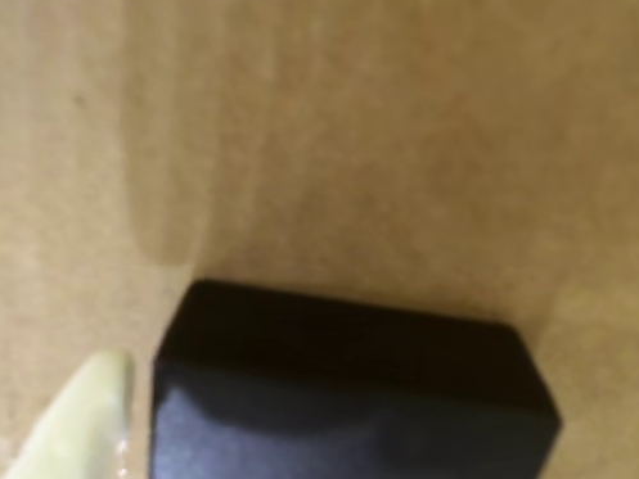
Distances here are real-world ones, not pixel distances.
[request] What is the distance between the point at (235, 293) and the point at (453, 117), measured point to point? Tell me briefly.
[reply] Approximately 27 millimeters.
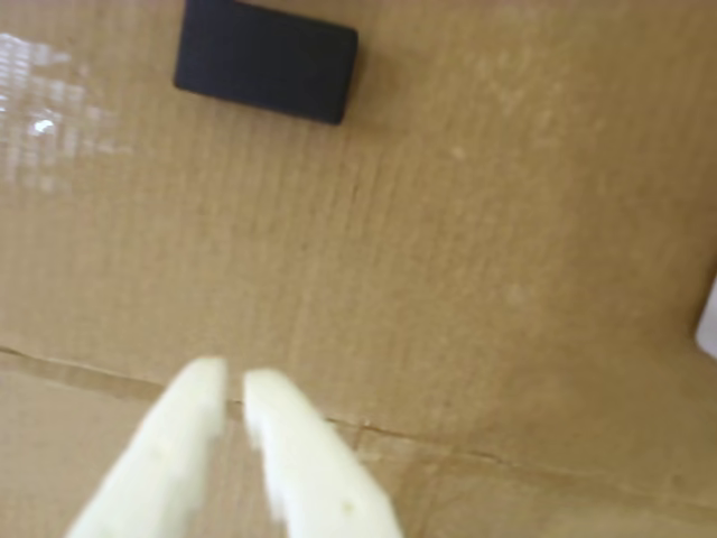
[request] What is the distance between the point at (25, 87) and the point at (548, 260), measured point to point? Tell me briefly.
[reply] Approximately 121 millimeters.
